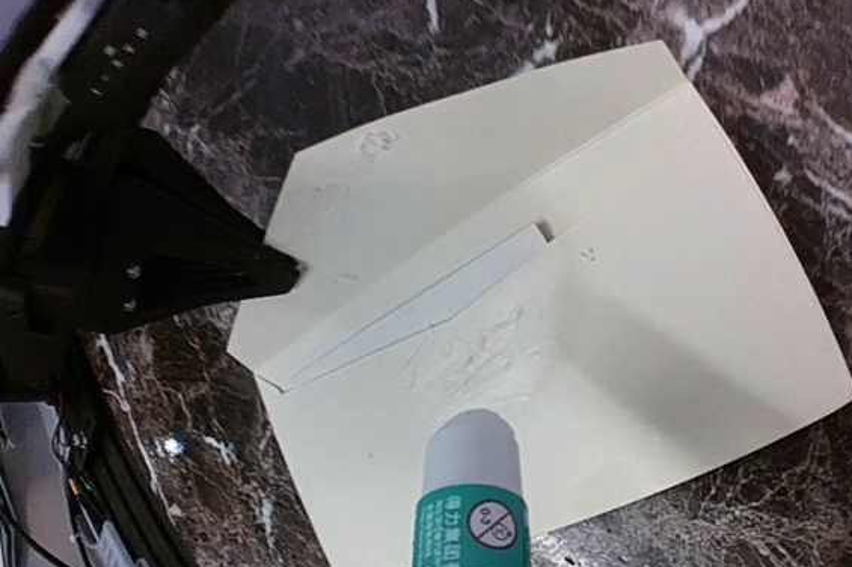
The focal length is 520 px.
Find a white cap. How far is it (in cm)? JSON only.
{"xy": [474, 451], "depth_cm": 10.0}
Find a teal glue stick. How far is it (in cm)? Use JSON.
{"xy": [471, 561], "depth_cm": 8.2}
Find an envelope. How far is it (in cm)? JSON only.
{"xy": [638, 320], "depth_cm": 16.2}
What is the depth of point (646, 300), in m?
0.16
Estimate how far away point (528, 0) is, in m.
0.19
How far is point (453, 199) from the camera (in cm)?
17.3
